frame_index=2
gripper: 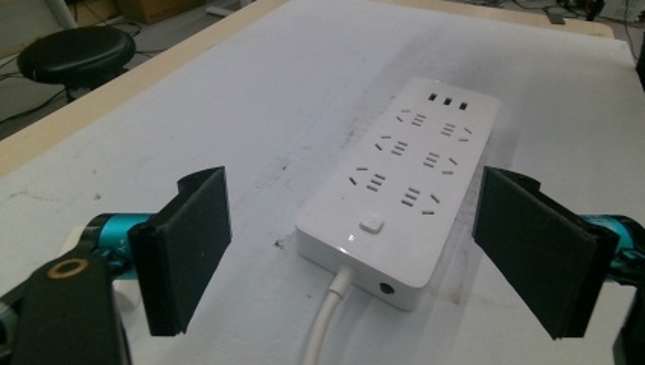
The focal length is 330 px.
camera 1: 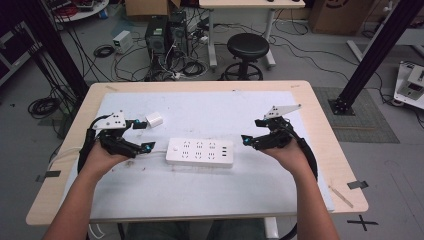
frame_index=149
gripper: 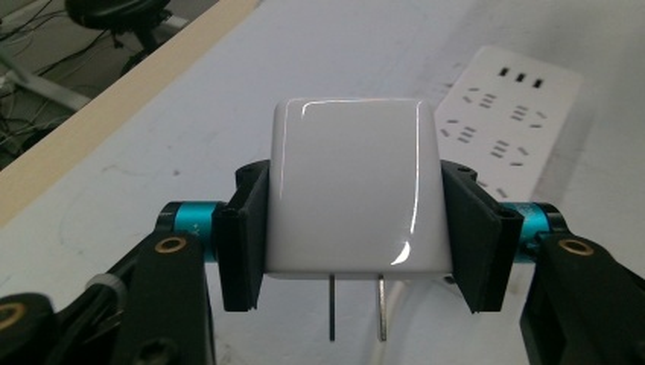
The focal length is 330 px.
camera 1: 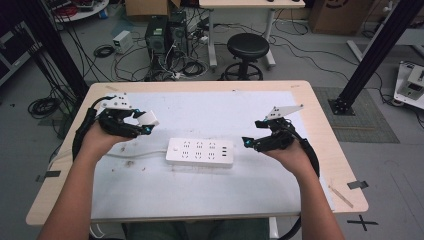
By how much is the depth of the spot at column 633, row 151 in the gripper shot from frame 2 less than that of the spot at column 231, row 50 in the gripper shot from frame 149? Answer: 8.2 cm
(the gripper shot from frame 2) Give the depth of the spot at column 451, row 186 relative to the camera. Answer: 22.5 cm
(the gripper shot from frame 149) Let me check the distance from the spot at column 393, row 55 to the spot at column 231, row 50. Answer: 18.1 cm
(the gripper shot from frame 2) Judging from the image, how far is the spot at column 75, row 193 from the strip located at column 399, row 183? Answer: 25.4 cm
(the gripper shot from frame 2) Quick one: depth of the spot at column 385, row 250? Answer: 19.0 cm
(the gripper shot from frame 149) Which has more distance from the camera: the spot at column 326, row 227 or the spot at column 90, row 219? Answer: the spot at column 90, row 219
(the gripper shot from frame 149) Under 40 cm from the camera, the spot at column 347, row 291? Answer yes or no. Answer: yes
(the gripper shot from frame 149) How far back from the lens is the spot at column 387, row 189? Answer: 9.0 cm
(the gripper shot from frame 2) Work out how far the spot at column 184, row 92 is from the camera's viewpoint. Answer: 36.6 cm
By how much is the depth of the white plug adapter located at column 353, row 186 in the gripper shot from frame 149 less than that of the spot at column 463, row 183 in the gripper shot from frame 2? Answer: 13.6 cm
